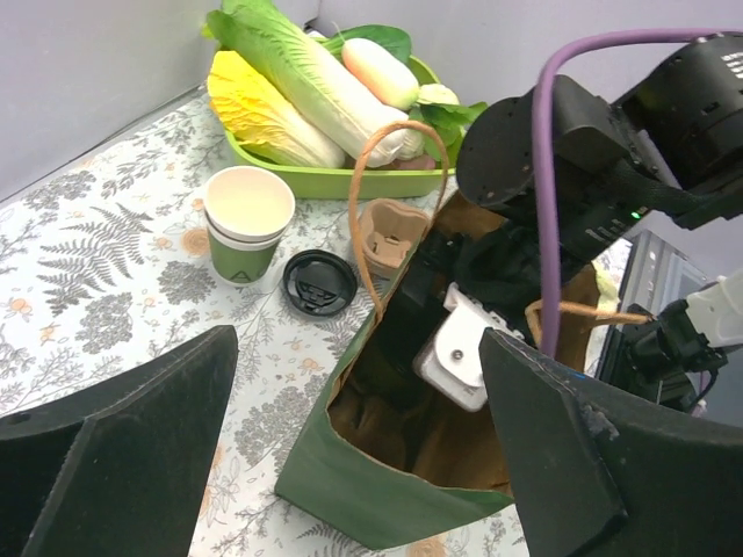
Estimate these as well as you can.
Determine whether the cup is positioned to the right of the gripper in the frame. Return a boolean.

false

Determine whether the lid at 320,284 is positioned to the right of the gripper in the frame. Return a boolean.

false

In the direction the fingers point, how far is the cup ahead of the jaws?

roughly 269 mm

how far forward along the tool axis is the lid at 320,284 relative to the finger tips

roughly 279 mm

